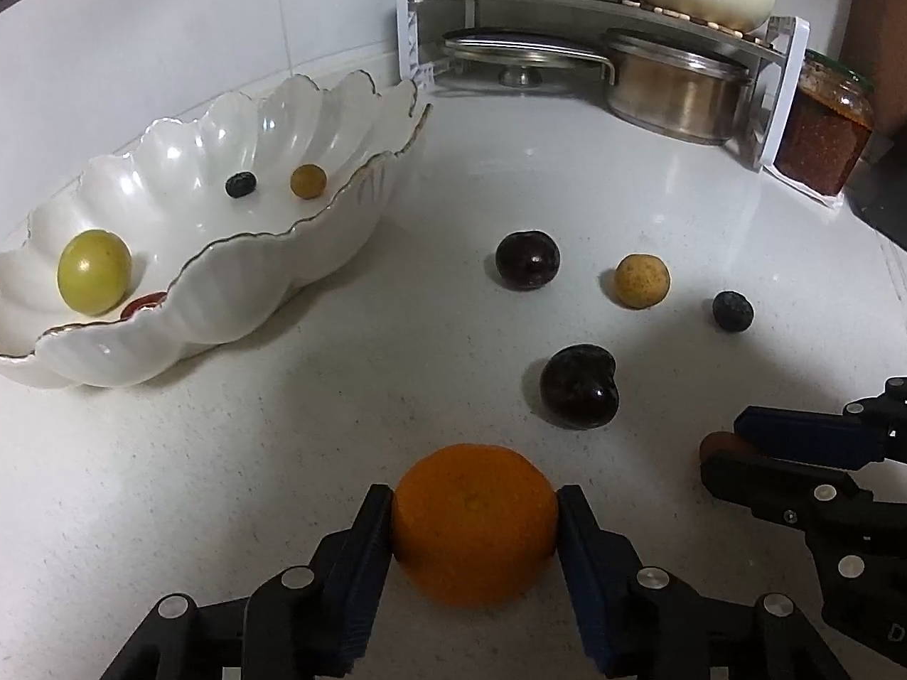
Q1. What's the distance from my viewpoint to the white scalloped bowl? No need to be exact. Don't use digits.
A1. eleven centimetres

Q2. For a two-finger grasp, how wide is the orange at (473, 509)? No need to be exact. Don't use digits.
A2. four centimetres

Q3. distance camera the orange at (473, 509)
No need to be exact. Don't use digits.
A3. ten centimetres

